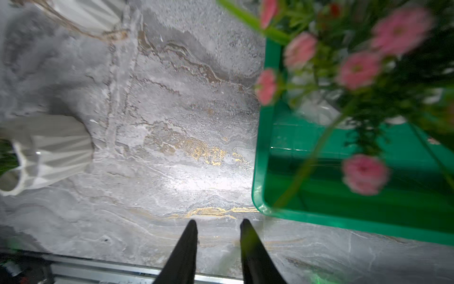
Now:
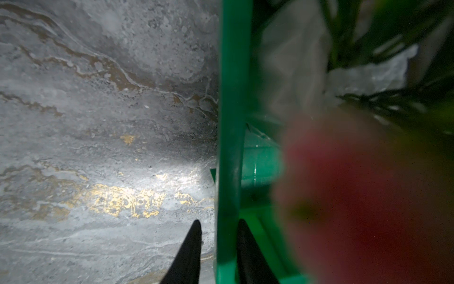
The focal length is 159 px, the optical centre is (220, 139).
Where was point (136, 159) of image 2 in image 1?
[212, 124]
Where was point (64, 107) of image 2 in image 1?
[182, 91]
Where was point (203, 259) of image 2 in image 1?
[246, 210]
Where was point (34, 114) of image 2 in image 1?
[170, 95]
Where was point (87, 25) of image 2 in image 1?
[199, 49]
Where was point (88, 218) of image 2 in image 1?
[183, 157]
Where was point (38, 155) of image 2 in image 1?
[167, 116]
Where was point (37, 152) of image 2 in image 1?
[167, 114]
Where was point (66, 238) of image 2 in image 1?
[170, 167]
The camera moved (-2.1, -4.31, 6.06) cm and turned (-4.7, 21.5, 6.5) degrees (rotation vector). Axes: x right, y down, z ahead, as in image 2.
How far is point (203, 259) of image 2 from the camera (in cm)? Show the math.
Same point in image 1: (246, 210)
Lens distortion: small, but non-square pixels can throw off triangulation
Depth ≈ 16.4 cm
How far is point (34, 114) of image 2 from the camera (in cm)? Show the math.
Same point in image 1: (170, 95)
Lens distortion: small
Corrected for the turn = (170, 95) rotated by (4.7, -21.5, -6.5) degrees = (81, 80)
Shift in x = 81 - 34 = 47 px
Pixels from centre = 81 - 220 = -139 px
Depth = (focal length · move right - pixels from centre · move ahead) / shift = (159 · (-2.1) - (-139) · 6.06) / 47 = (-333.9 - (-842.34)) / 47 = 508.44 / 47 = 10.8 cm
